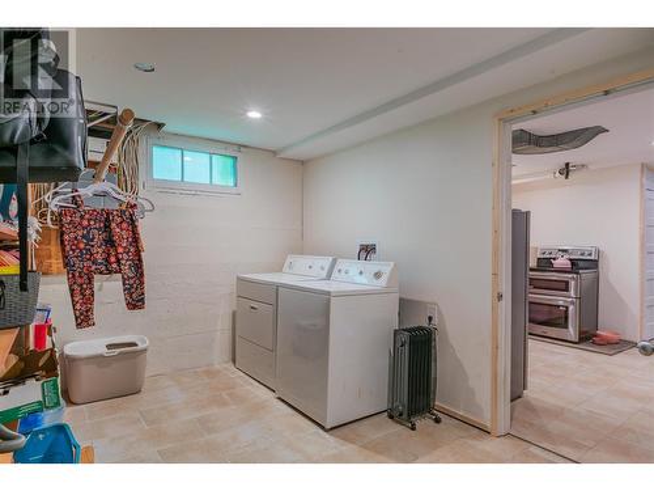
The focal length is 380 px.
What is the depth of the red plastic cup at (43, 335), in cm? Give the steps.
Opposite edges: (42, 322), (42, 350)
Real span ≈ 15.8 cm
Apparent span = 350 - 322 = 28 px
Depth = focal length · real span / apparent span = 380 · 15.8 / 28 = 214.4 cm
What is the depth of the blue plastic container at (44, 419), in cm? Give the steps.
Opposite edges: (17, 429), (65, 410)
Real span ≈ 24.4 cm
Apparent span = √((65 - 17)² + (429 - 410)²) = 52 px
Depth = focal length · real span / apparent span = 380 · 24.4 / 52 = 178.3 cm
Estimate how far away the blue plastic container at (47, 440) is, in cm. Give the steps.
Opposite edges: (13, 453), (80, 453)
Real span ≈ 28.3 cm
Apparent span = 80 - 13 = 67 px
Depth = focal length · real span / apparent span = 380 · 28.3 / 67 = 160.5 cm
